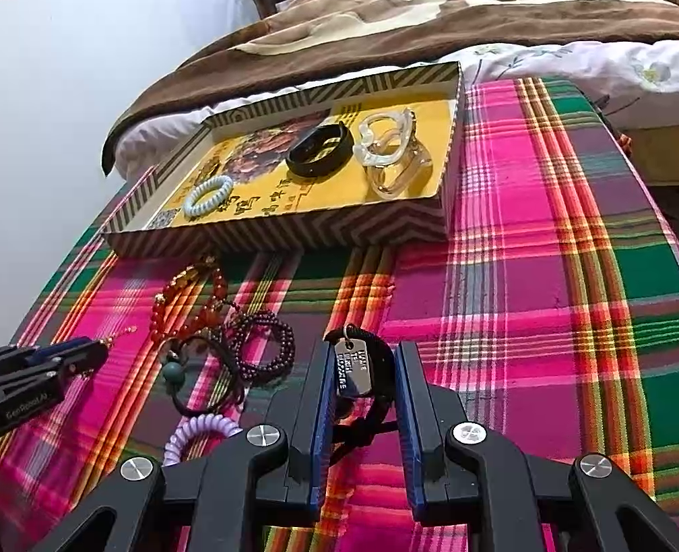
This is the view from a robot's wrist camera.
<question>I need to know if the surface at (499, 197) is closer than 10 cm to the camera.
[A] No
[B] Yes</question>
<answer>[A]</answer>
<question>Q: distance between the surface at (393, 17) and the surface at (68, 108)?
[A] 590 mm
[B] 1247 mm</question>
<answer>[B]</answer>
